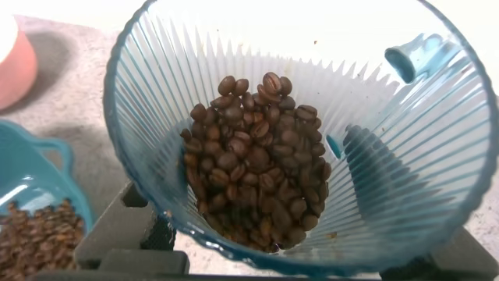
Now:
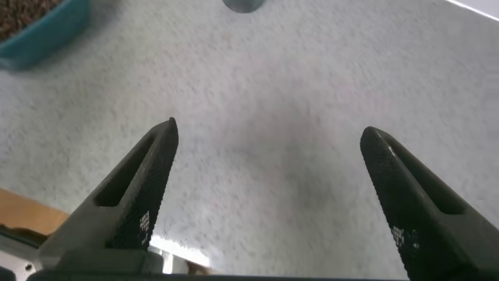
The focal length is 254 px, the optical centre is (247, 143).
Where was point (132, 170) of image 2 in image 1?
on the gripper
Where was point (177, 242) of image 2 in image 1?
out of view
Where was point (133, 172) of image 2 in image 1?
on the gripper
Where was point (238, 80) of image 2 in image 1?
out of view
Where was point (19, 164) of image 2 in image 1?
out of view
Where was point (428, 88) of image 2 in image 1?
out of view
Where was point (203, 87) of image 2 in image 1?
out of view
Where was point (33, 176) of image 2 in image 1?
out of view
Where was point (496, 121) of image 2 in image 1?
out of view
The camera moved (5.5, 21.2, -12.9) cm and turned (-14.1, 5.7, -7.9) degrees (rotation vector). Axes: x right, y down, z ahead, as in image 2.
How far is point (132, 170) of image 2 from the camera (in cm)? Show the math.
Match in image 1: it moves with the camera, so can't triangulate
Depth by eye ≈ 9.0 cm
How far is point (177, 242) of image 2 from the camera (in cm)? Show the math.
Match in image 1: out of view, so can't triangulate
Depth by eye ≈ 32.4 cm
